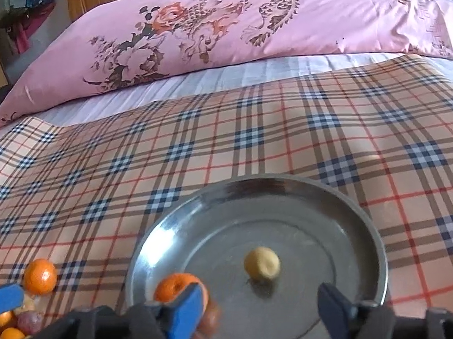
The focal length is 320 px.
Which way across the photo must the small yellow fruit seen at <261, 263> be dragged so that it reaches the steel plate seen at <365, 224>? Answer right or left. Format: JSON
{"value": "right"}

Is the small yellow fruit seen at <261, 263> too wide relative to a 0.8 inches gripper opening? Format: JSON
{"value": true}

